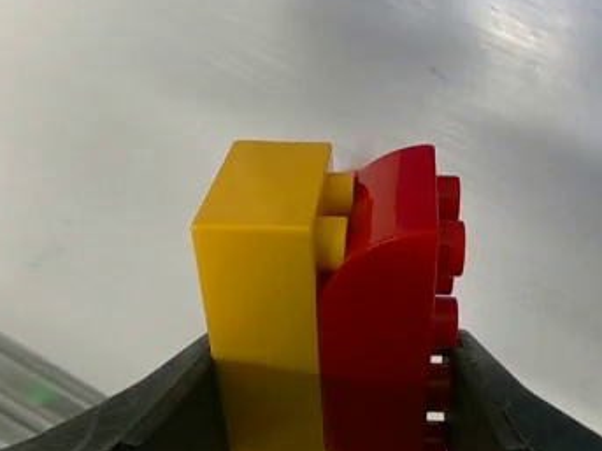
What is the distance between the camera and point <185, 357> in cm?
12.3
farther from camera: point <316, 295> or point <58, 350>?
point <58, 350>
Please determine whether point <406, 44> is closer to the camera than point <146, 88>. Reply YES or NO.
YES
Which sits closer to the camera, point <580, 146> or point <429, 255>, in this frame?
point <429, 255>
